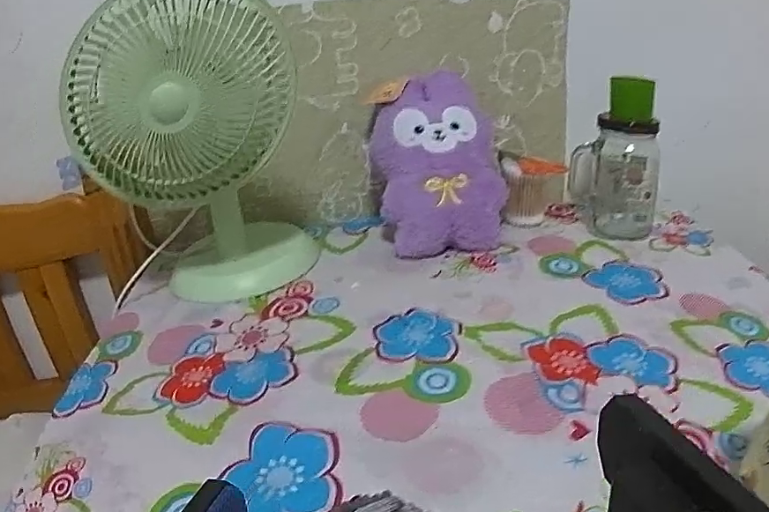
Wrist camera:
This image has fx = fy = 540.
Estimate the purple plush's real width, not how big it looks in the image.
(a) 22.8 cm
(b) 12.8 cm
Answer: (b)
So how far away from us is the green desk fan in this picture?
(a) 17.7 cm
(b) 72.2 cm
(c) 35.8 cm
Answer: (c)
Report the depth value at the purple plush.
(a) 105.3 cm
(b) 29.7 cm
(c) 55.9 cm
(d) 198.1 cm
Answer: (c)
